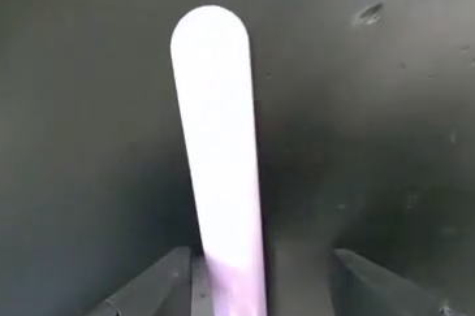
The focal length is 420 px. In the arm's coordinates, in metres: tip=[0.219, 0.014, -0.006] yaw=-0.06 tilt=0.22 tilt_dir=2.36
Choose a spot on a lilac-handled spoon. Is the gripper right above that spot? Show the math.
Lilac-handled spoon: pixel (227, 189)
Where the gripper would land: (262, 265)
Gap right in the picture ≈ -0.007 m
Gap up in the picture ≈ 0.023 m
Picture right, in the arm's axes = (cos(yaw), sin(yaw)) = (cos(-0.06), sin(-0.06)) = (0.998, -0.060)
Picture up, in the arm's axes = (-sin(yaw), cos(yaw)) = (0.060, 0.998)
Move = gap right × picture right + gap up × picture up = -0.007 × (0.998, -0.060) + 0.023 × (0.060, 0.998) = (-0.006, 0.023) m
New position = tip + move = (0.219, 0.014) + (-0.006, 0.023) = (0.213, 0.037) m
Length of the move = √((-0.006)² + 0.023²) = 0.024 m
Lined up (within 0.02 m)? 0.024 ≥ 0.02, so no
